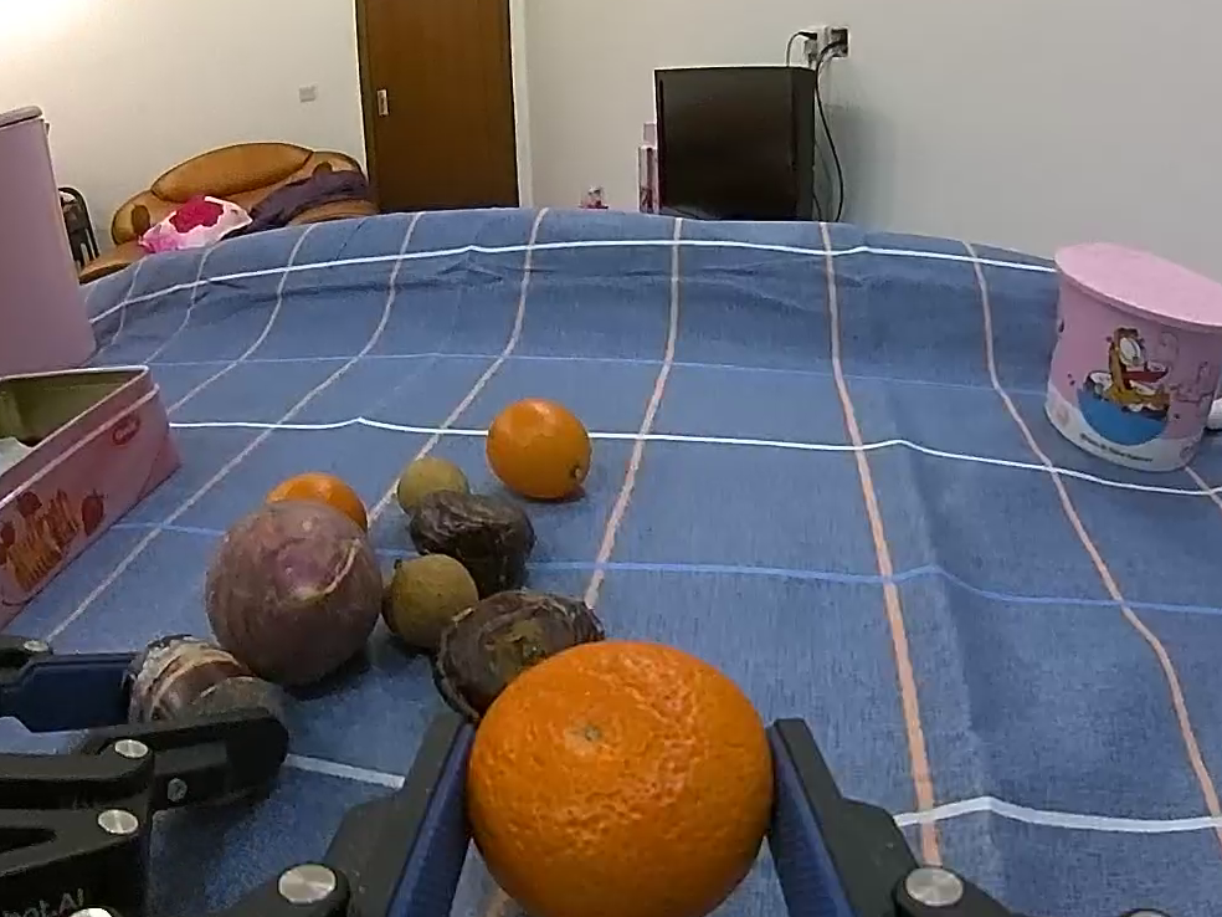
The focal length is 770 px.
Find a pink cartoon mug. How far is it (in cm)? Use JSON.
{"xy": [1146, 344], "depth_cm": 26.3}
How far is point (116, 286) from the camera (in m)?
0.526
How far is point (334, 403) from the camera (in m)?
0.362
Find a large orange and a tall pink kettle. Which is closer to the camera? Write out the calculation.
Large orange: at (621, 764), depth ~ 9.7 cm
Tall pink kettle: at (0, 282), depth ~ 39.7 cm
Depths: 9.7 < 39.7
Closer: large orange
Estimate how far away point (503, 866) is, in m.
0.098
